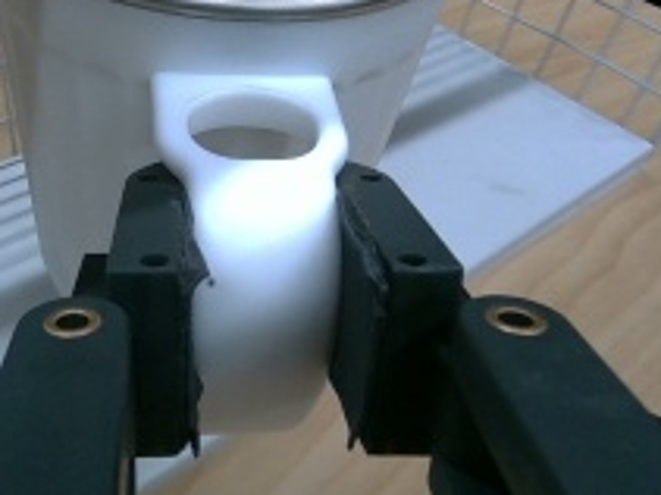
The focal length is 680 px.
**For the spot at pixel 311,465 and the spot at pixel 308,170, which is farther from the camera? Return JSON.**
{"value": "spot at pixel 311,465"}

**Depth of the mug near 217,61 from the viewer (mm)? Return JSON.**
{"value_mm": 99}

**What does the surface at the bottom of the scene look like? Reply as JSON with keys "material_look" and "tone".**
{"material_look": "wood grain", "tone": "light brown"}

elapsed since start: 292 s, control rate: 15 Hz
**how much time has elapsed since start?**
292 s

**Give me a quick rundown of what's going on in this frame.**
A two-fingered black gripper is closed around a white handle with an oval hole near its top, attached to a large white container. A flat pale panel sits behind it on a light wood-look surface, with thin metal wire grid visible near the edges.

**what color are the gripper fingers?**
Black

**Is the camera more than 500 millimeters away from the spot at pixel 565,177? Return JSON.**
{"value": false}

